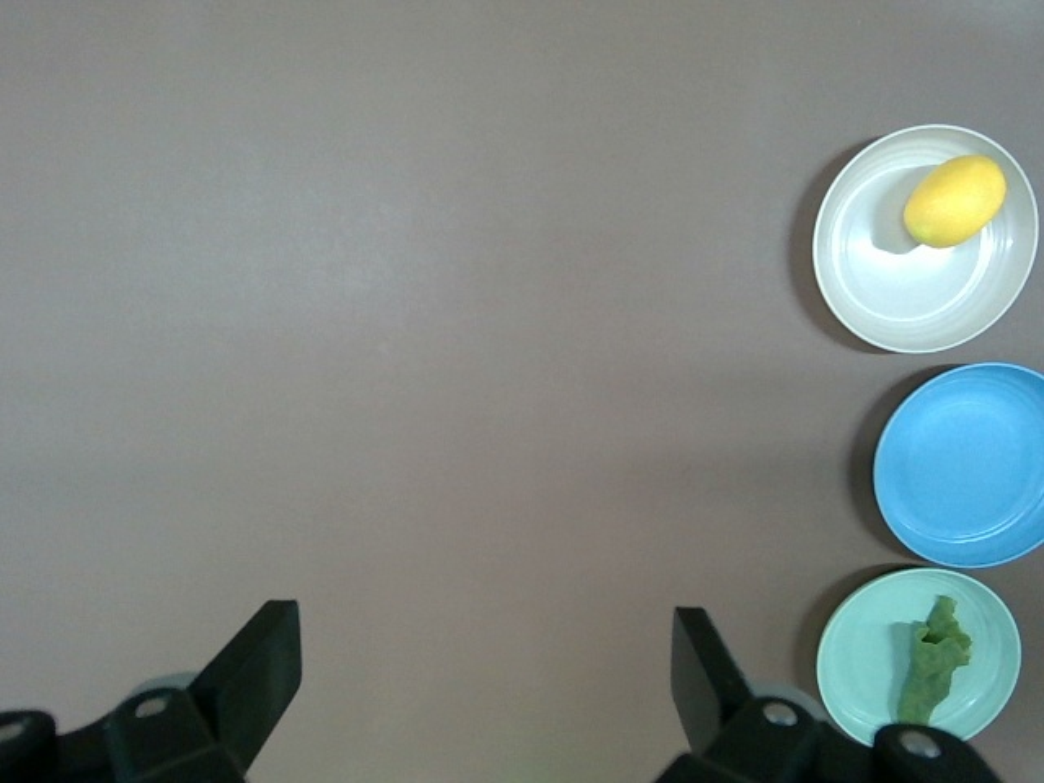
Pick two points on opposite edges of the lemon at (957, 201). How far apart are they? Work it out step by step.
True size ≈ 6.2 cm
Edges: (928, 173), (983, 227)
Size in pixels = sqrt((983 - 928)^2 + (227 - 173)^2) = 77 px
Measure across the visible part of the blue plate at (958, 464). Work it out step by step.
True size ≈ 19.3 cm
Edges: (959, 367), (959, 566)
Size in pixels = 566 - 367 = 199 px
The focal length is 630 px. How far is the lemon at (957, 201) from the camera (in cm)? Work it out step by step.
Distance = focal length * true size / size in pixels = 630 * 6.2 / 77 = 50.7 cm
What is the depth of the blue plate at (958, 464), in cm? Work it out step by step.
Distance = focal length * true size / size in pixels = 630 * 19.3 / 199 = 61.1 cm
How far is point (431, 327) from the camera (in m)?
0.59
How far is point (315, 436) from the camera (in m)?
0.61
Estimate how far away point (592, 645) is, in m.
0.64
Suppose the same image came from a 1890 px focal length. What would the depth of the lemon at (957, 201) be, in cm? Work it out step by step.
Distance = focal length * true size / size in pixels = 1890 * 6.2 / 77 = 152.2 cm
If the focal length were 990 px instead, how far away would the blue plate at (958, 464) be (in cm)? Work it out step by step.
Distance = focal length * true size / size in pixels = 990 * 19.3 / 199 = 96.0 cm
